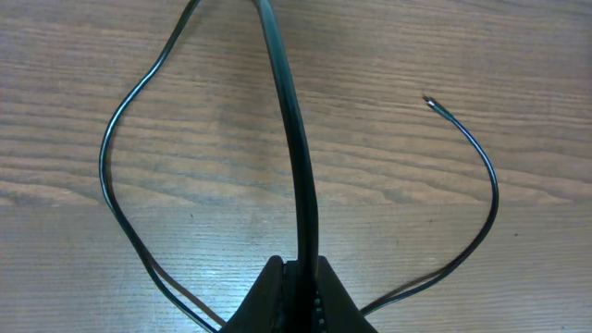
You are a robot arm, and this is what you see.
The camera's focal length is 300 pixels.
Pixel (321, 168) is how far from the camera?
About 26.8 centimetres
Quick check: how far is pixel (166, 135) from pixel (201, 245)?
About 9.6 centimetres
Based on this photo, what's the distance between pixel (395, 105) and pixel (327, 180)?
About 9.5 centimetres
Quick one: depth of pixel (402, 195)?
About 28.0 centimetres
